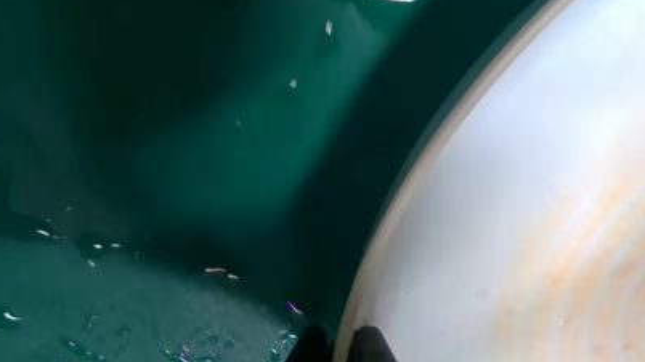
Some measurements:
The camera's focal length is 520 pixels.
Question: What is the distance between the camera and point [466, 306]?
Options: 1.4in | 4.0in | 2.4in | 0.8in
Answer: 4.0in

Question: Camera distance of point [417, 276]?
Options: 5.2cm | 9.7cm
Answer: 9.7cm

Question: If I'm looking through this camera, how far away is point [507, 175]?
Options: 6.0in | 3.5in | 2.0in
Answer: 3.5in

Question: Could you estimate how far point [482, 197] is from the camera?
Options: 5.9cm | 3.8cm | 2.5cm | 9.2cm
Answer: 9.2cm

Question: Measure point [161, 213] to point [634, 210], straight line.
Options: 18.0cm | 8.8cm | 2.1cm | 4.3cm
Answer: 8.8cm

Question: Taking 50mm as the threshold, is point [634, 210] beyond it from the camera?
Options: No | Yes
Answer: Yes

